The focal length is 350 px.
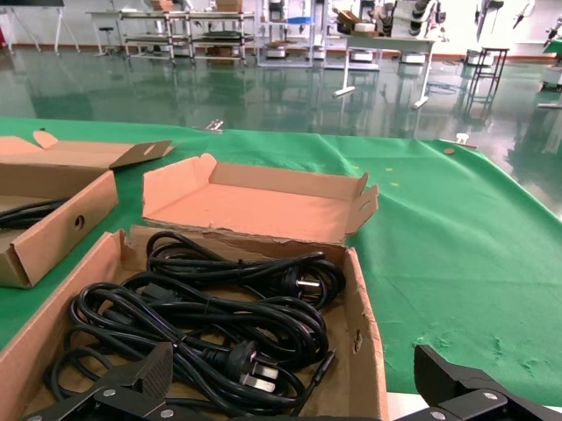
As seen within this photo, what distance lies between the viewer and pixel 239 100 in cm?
343.0

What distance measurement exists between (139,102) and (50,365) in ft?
11.891

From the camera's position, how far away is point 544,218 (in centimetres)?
44.4

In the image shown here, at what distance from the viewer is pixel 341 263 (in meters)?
0.326

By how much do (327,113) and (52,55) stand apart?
181.33 inches

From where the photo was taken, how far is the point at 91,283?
12.12 inches

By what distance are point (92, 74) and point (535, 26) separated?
5695 mm

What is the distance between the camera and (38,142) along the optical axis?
657 millimetres

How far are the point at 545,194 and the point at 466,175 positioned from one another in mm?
1802

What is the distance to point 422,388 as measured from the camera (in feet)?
0.437

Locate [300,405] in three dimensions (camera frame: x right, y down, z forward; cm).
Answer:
(1.2, 13.4, 23.7)

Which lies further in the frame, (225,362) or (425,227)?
(425,227)

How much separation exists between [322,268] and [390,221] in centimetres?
16.8

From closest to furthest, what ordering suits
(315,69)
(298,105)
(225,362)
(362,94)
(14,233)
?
(225,362) → (14,233) → (298,105) → (362,94) → (315,69)

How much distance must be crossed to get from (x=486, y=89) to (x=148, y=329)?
4.503 m

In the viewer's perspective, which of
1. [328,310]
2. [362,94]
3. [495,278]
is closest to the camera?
[328,310]

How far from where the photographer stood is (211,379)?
0.228m

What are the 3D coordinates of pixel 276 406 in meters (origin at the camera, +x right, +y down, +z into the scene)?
(-0.004, 0.126, 0.222)

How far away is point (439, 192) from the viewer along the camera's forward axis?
0.510 m

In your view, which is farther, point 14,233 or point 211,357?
point 14,233

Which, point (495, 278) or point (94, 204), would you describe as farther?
point (94, 204)

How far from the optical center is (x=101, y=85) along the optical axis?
154.92 inches

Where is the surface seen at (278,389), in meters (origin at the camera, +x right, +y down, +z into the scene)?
(-0.003, 0.128, 0.246)
